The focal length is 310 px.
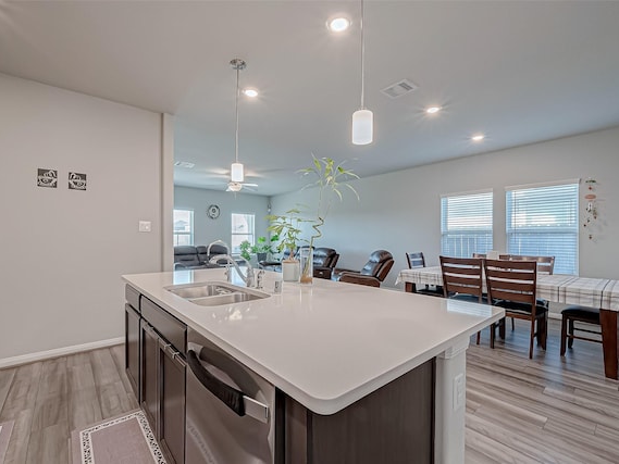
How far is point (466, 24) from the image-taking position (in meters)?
2.05

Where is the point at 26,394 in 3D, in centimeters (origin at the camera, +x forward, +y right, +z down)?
(221, -204, 118)

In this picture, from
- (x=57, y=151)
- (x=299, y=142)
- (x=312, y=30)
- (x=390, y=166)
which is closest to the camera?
(x=312, y=30)

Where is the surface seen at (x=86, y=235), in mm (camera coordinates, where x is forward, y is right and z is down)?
(3095, -2256, 33)

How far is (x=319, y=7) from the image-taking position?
1905 millimetres

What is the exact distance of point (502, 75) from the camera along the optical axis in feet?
8.75

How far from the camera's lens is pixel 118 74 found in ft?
8.82

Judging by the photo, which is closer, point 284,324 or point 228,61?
point 284,324

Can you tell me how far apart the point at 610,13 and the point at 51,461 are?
13.6 ft

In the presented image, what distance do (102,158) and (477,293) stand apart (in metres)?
4.11

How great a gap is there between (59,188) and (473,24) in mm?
3769

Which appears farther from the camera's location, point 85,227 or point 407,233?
point 407,233

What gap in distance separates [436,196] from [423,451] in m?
5.28

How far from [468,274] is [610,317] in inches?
42.5

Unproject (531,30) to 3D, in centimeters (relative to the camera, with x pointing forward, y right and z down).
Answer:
(210, 153, -139)

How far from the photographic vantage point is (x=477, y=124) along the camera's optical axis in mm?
3775

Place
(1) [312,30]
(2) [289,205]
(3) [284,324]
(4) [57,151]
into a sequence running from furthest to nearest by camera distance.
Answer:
1. (2) [289,205]
2. (4) [57,151]
3. (1) [312,30]
4. (3) [284,324]

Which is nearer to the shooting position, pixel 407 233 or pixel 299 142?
pixel 299 142

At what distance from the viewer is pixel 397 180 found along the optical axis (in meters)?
6.38

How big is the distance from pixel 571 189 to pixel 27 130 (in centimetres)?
639

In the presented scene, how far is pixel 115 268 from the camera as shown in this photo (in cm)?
325

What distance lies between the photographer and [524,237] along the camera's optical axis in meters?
4.63

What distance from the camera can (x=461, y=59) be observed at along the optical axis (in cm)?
244
